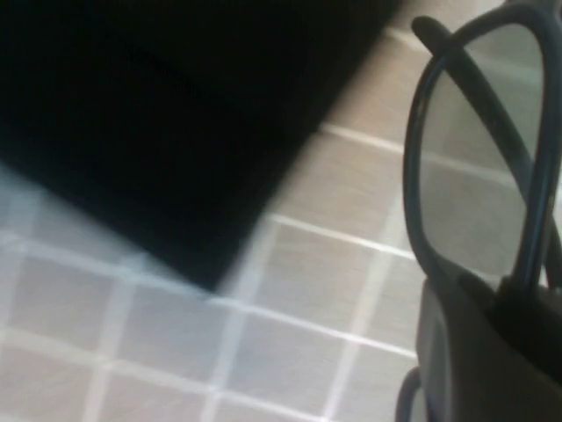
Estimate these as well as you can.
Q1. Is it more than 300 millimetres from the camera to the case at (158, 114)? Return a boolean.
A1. false

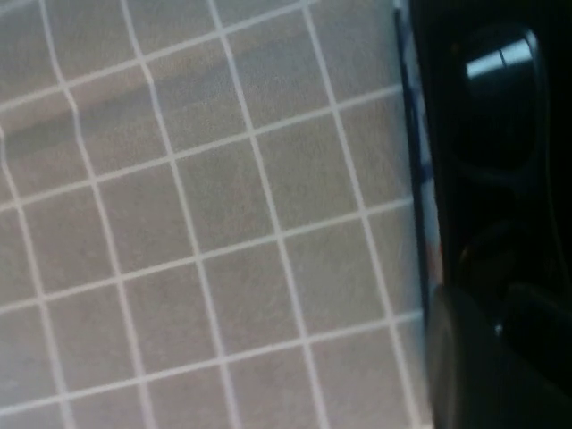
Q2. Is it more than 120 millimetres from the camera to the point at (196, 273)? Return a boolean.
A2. true

